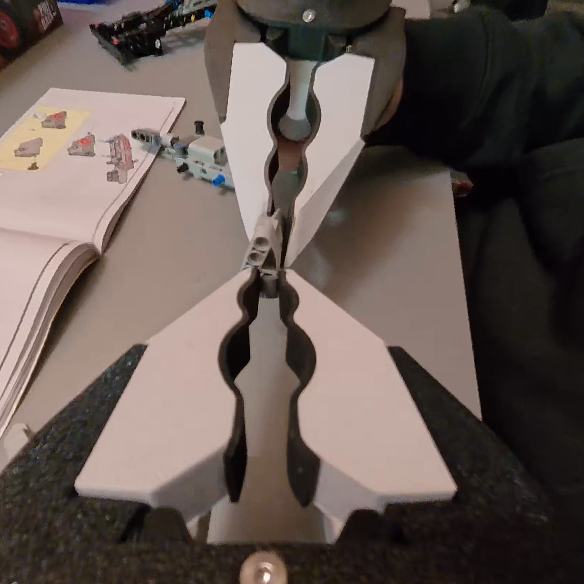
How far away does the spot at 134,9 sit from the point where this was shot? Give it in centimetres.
48.9 cm

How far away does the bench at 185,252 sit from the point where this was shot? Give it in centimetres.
23.6 cm

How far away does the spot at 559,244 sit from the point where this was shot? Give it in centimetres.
26.3 cm

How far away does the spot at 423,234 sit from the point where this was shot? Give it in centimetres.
26.3 cm

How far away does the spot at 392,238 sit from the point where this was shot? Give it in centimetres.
25.9 cm

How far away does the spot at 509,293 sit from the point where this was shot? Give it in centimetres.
25.2 cm

